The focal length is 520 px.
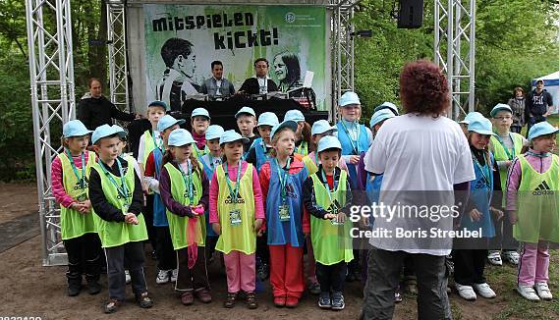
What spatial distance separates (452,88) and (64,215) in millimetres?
5089

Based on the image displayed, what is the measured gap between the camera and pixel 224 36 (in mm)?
11081

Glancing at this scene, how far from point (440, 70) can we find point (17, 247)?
5578 millimetres

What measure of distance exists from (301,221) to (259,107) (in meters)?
4.04

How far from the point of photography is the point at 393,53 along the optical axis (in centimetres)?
1498

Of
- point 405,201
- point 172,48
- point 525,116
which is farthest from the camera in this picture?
point 525,116

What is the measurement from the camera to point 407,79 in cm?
281

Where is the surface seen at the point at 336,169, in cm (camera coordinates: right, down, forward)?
(45, 7, 407)

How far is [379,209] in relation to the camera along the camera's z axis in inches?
117

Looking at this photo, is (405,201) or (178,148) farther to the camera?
(178,148)

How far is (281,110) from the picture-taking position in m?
8.03

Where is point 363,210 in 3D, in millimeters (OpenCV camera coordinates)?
(605, 367, 3729)

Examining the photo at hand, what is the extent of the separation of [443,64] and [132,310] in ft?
16.6

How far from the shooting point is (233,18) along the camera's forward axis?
11081 mm

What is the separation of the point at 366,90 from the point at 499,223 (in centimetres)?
1136

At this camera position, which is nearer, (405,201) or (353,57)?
(405,201)

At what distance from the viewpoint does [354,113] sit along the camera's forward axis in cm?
469

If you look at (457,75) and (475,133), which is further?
(457,75)

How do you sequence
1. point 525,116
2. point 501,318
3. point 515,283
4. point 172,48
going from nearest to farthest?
point 501,318 < point 515,283 < point 172,48 < point 525,116

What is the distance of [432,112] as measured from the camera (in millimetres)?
2756

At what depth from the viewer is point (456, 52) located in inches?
274

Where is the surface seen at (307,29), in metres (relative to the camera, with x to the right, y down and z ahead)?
(0.61, -2.87, 11.38)

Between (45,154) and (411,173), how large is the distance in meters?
4.32
